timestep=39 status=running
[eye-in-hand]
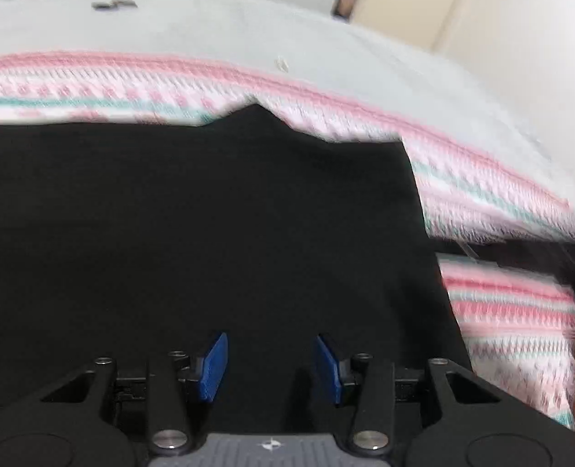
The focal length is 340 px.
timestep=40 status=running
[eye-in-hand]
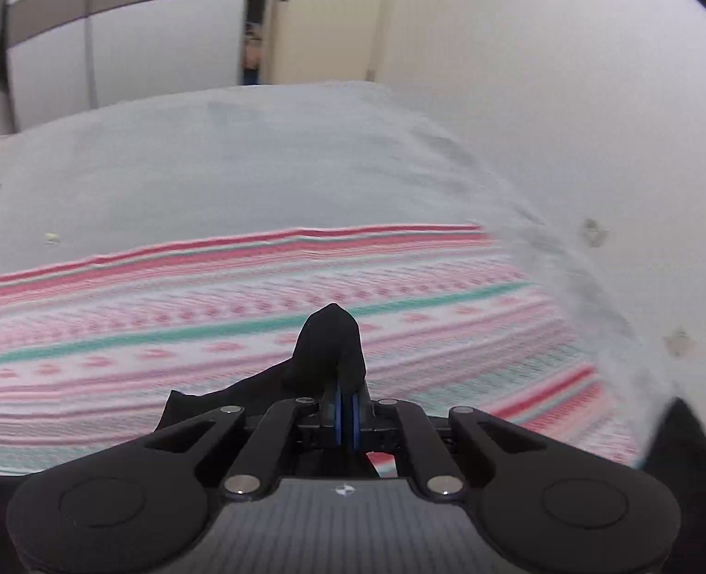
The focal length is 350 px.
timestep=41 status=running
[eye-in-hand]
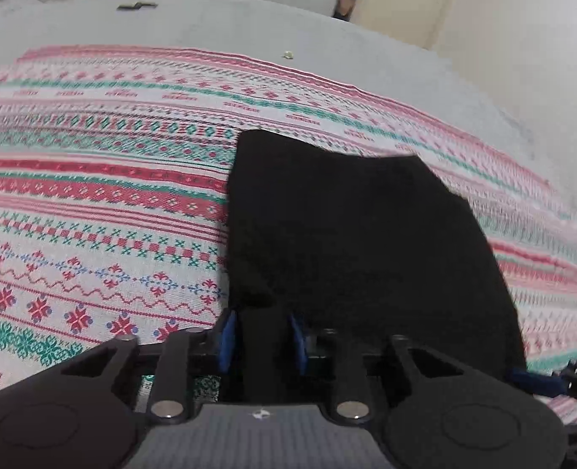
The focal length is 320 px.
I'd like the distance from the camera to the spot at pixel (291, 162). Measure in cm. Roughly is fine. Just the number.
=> 25
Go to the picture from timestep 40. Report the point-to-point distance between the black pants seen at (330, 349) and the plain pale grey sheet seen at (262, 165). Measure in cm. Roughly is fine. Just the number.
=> 53
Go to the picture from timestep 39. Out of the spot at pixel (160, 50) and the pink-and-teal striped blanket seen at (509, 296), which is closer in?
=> pink-and-teal striped blanket seen at (509, 296)
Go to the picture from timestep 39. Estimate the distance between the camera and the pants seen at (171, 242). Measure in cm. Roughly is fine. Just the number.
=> 19
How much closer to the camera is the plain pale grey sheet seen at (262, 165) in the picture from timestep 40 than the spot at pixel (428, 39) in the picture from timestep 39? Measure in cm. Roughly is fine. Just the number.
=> 154
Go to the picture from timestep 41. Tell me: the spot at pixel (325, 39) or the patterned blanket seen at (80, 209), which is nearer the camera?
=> patterned blanket seen at (80, 209)
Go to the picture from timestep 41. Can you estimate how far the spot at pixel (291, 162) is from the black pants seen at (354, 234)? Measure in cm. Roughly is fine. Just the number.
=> 9
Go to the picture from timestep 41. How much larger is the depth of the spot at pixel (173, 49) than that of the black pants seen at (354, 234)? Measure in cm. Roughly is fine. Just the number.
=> 20
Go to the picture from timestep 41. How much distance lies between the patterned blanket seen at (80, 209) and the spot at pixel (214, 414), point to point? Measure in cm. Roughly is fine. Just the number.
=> 19
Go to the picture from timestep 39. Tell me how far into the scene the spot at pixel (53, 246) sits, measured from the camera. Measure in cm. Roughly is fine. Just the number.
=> 16
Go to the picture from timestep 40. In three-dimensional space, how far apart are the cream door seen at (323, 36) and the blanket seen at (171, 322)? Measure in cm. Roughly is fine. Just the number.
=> 229
